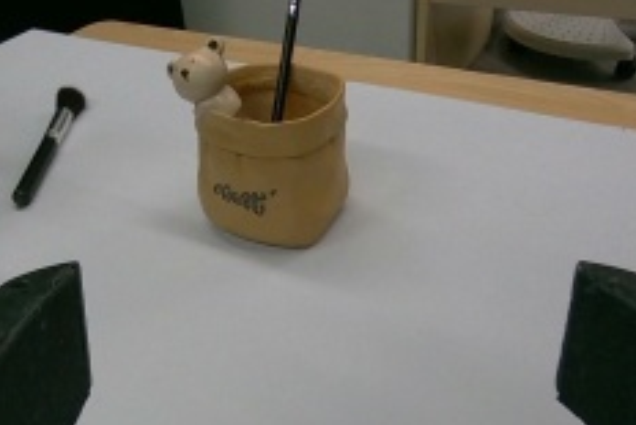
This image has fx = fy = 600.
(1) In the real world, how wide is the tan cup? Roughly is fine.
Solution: 7 centimeters
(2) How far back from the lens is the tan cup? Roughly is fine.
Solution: 29 centimeters
